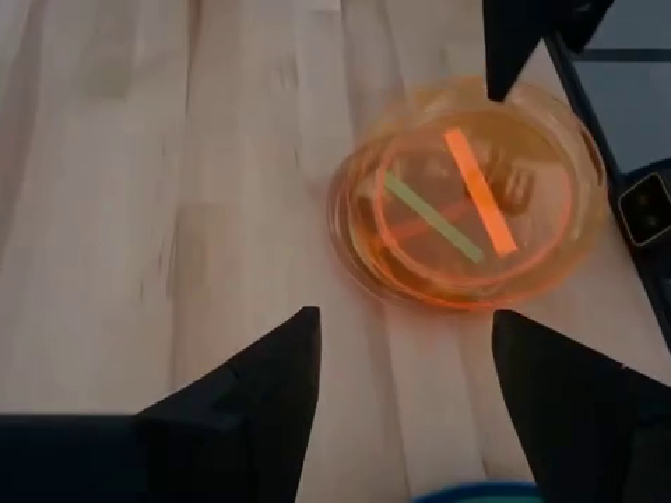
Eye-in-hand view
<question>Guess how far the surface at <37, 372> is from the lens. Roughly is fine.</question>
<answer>~28 centimetres</answer>
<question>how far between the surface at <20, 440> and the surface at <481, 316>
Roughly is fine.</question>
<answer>~30 centimetres</answer>
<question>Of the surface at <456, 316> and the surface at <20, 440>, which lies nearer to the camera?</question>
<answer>The surface at <20, 440></answer>
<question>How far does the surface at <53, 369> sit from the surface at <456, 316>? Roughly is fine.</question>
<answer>~25 centimetres</answer>
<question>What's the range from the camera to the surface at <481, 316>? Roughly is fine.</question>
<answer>~30 centimetres</answer>
